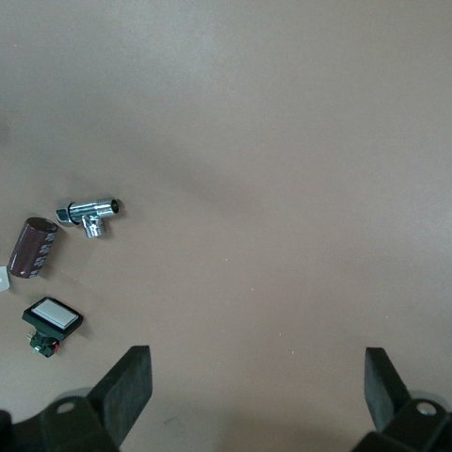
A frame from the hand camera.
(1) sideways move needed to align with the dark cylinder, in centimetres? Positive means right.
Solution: -23.9
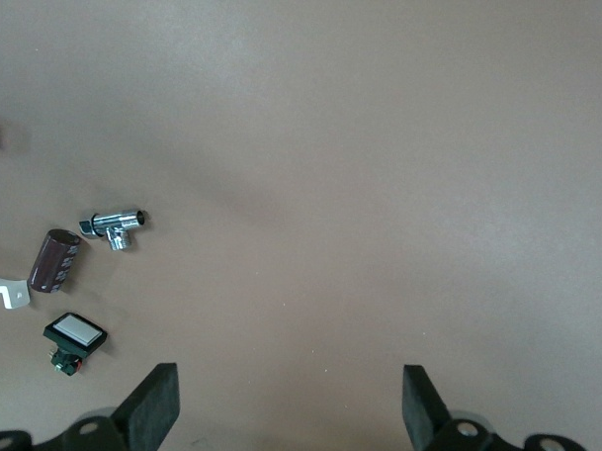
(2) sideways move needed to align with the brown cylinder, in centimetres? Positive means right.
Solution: -24.1
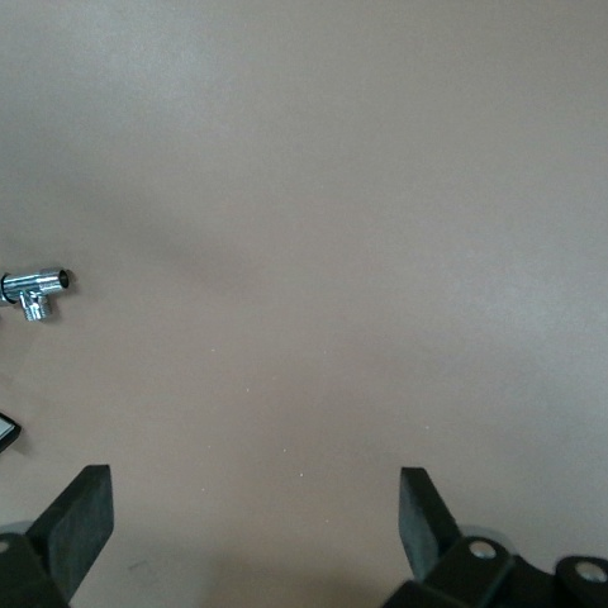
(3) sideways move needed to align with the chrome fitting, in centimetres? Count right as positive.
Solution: -20.1
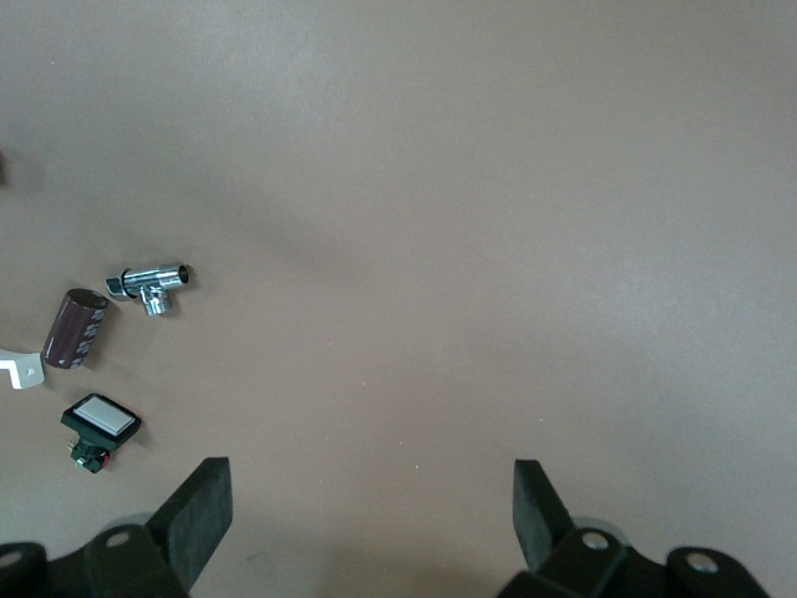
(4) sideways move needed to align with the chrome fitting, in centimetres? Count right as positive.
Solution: -18.5
